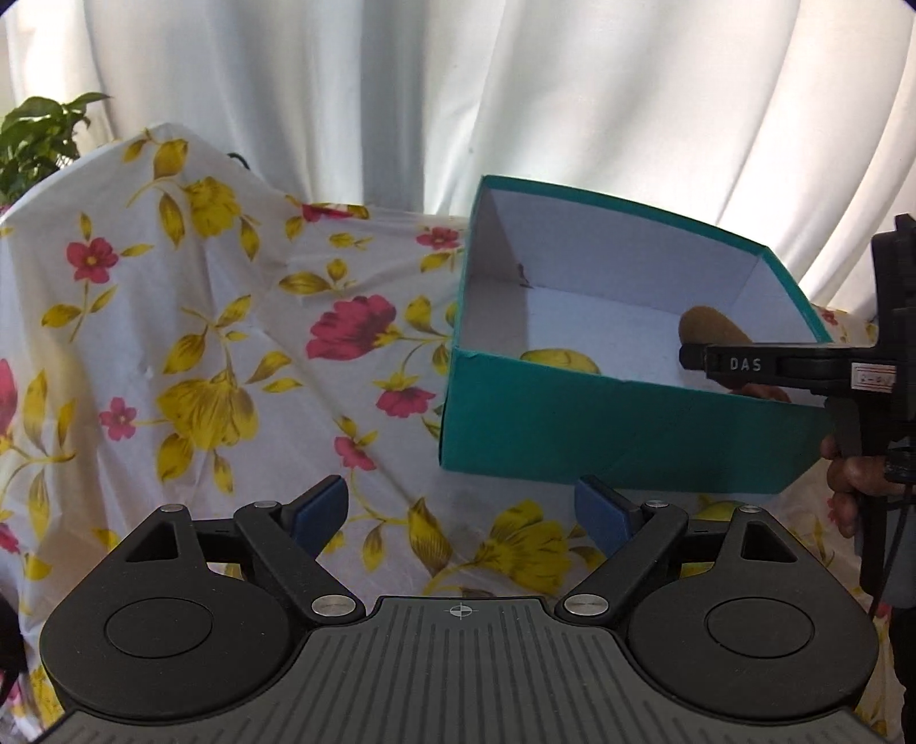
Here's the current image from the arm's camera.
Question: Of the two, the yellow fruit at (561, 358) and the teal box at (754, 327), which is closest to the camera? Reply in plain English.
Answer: Closer: the yellow fruit

